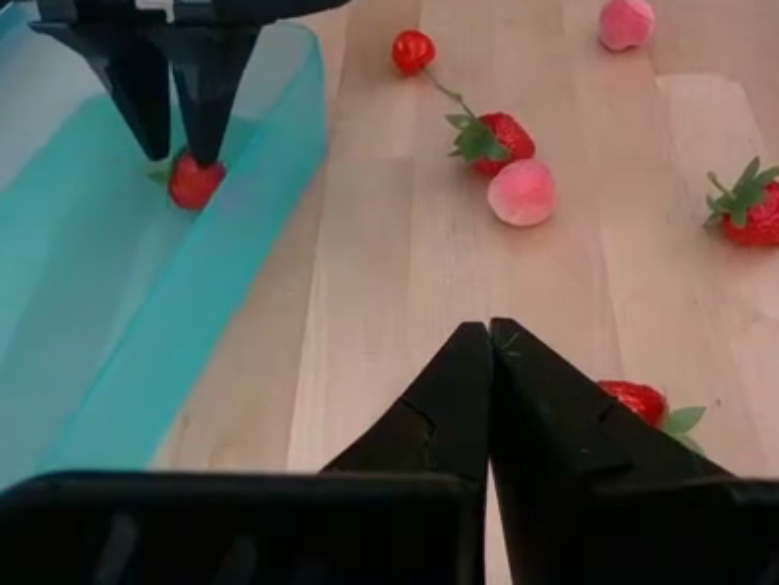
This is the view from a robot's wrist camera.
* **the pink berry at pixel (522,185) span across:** 1.3 inches
